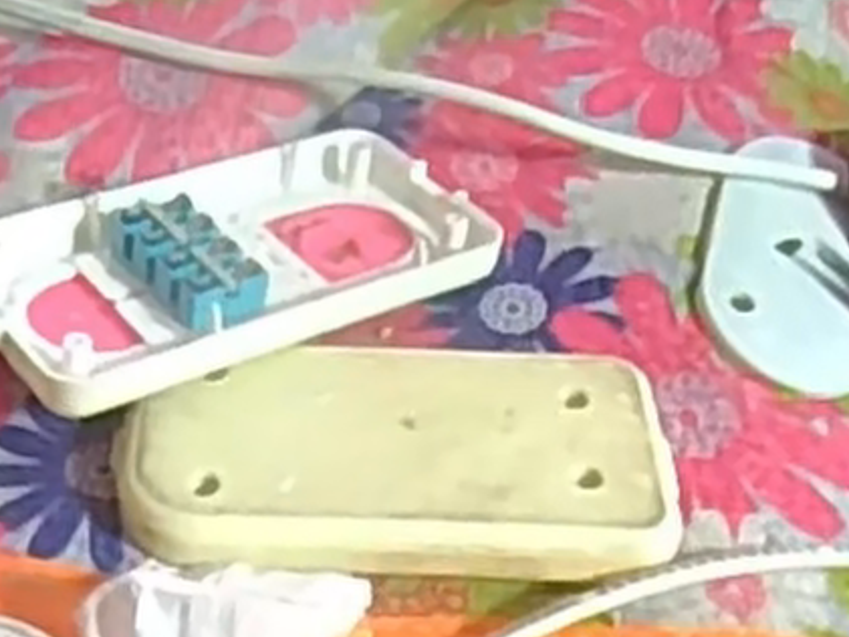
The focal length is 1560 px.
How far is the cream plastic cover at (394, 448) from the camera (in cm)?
33.3
